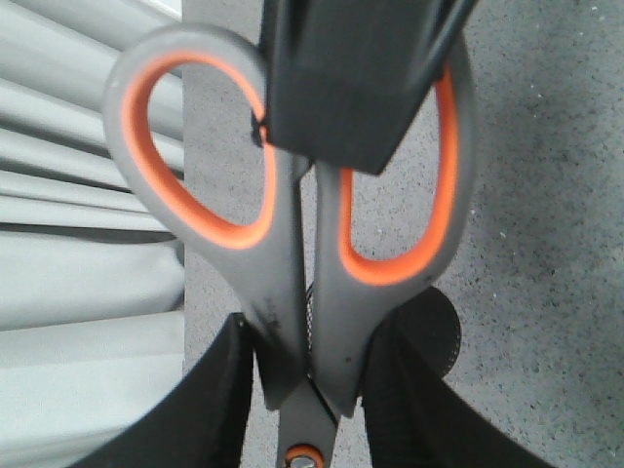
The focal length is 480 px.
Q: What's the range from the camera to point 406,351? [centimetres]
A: 9 cm
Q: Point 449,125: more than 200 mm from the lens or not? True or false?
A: false
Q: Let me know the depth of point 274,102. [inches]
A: 3 in
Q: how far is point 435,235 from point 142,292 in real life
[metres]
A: 0.60 m
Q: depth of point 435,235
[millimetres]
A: 98 mm
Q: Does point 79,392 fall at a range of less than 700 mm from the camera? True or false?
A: true
